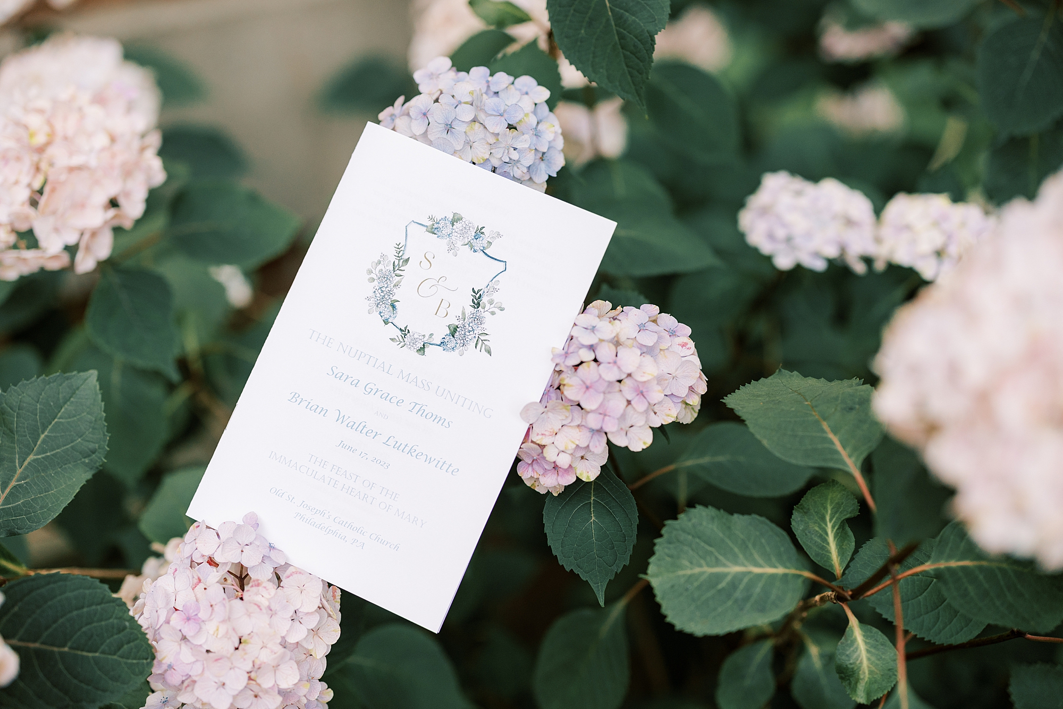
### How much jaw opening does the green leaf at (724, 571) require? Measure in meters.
0.061 m

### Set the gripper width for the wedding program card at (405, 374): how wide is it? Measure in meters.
0.139 m

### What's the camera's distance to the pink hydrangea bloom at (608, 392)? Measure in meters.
0.381 m

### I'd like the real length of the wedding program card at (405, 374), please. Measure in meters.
0.224 m

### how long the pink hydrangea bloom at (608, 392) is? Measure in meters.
0.110 m

